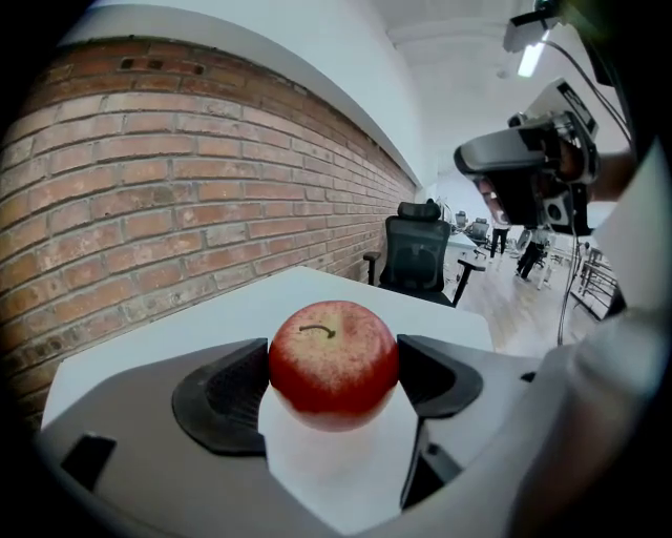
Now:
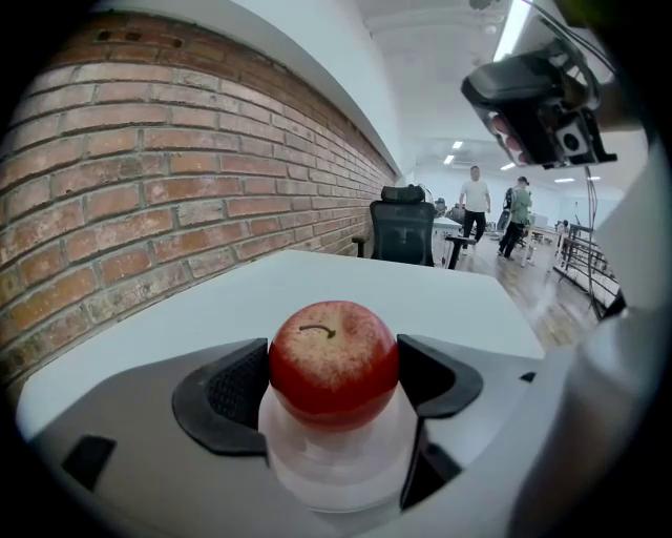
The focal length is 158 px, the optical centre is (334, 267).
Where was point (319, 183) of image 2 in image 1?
[335, 202]
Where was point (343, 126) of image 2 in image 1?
[363, 143]
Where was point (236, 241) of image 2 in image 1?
[256, 258]
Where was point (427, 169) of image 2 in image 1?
[451, 179]
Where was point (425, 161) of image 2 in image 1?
[448, 171]
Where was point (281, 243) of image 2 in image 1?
[296, 259]
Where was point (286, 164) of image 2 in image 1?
[304, 187]
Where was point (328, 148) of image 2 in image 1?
[346, 167]
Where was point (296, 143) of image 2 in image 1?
[315, 165]
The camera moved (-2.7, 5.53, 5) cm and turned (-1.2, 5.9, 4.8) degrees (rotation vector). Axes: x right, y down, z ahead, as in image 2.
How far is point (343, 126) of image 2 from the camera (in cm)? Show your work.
Same point in image 1: (363, 143)
Lens distortion: too large to triangulate
Depth ≈ 75.3 cm
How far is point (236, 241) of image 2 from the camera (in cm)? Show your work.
Same point in image 1: (256, 258)
Lens distortion: too large to triangulate
Depth ≈ 37.5 cm
